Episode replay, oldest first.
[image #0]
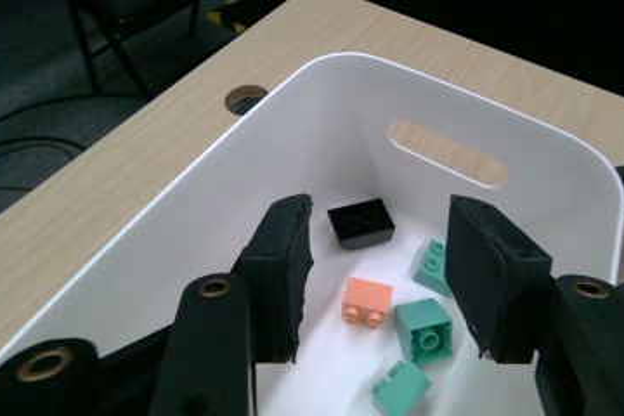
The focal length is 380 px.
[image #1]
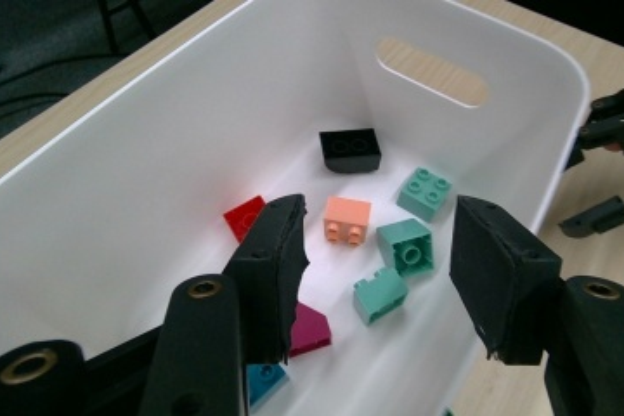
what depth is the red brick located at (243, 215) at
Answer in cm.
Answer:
27.9cm
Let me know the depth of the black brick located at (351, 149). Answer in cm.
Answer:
31.0cm
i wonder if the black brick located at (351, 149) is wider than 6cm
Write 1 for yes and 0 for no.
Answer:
0
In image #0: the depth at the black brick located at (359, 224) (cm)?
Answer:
29.9cm
